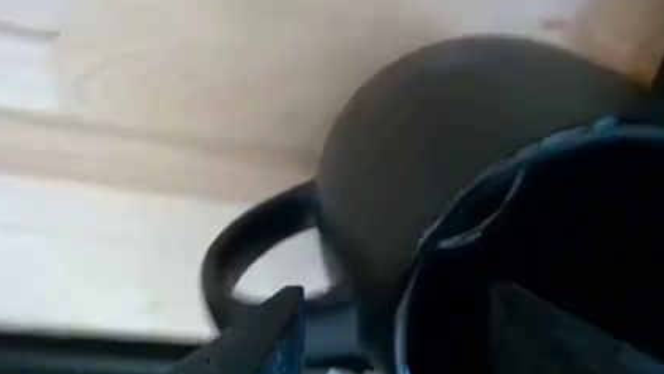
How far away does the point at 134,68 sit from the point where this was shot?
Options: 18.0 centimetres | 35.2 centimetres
18.0 centimetres
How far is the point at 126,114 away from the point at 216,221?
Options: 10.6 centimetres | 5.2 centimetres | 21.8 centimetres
5.2 centimetres
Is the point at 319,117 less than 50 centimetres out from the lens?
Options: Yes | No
Yes
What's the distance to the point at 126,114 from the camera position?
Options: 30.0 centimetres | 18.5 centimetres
18.5 centimetres
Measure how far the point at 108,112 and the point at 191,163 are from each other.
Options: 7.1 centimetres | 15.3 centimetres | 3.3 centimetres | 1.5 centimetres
3.3 centimetres
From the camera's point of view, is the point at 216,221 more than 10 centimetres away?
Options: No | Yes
Yes
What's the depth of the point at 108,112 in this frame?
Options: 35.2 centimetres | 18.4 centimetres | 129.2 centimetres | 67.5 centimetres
18.4 centimetres
